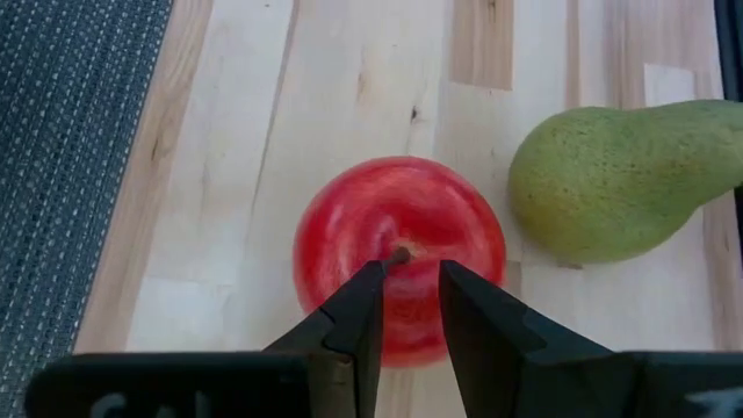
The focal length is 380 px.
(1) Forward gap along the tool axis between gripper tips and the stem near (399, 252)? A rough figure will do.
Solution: Approx. 2 centimetres
